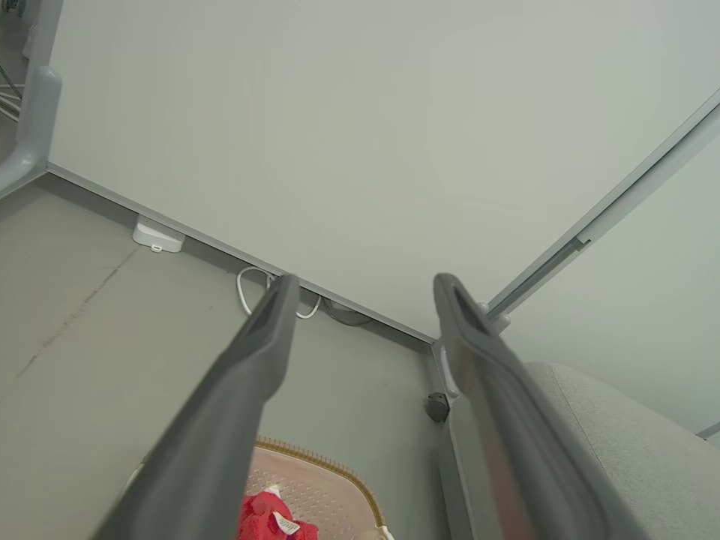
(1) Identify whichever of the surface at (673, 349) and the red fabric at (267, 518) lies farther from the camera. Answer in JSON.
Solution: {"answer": "surface at (673, 349)"}
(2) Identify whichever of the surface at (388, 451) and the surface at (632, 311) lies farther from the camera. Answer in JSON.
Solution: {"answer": "surface at (632, 311)"}
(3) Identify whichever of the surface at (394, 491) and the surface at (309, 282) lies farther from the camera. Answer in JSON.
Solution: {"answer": "surface at (309, 282)"}
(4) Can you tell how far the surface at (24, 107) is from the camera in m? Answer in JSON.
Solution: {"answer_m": 0.595}
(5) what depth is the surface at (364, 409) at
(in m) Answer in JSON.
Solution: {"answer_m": 0.768}
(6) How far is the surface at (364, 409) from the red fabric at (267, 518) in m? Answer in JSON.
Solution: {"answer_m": 0.391}
